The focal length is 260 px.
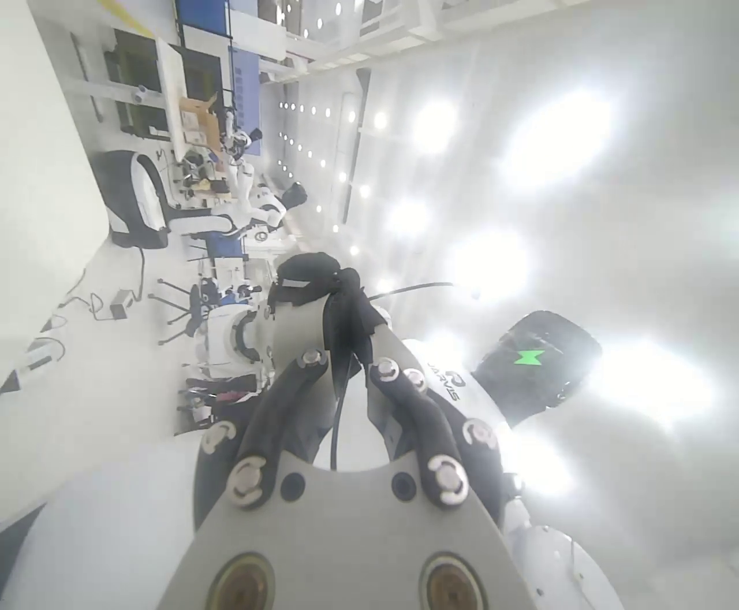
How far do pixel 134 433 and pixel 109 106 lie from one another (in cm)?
258.0

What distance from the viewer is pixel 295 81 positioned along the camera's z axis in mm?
6295

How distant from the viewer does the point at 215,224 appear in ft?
7.551

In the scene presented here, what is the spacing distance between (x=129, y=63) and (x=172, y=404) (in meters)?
3.230

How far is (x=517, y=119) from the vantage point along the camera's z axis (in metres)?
3.476

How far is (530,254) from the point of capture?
11.615 ft

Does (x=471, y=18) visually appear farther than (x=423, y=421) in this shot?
Yes

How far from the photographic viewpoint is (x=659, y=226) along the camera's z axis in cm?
269.9

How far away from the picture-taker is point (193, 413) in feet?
11.371

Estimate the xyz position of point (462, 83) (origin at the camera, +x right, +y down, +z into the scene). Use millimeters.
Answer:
(1637, -3346, 3931)

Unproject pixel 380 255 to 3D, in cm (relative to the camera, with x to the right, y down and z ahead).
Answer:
(53.2, -102.0, 552.3)

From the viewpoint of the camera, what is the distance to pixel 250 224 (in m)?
2.383

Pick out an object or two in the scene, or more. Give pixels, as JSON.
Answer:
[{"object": "zip tie", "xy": [339, 399]}]

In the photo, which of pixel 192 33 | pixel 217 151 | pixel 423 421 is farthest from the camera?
pixel 192 33

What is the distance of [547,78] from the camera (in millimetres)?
3212

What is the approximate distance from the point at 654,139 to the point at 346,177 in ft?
15.931

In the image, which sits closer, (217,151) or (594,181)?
(217,151)

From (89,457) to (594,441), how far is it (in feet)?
16.077
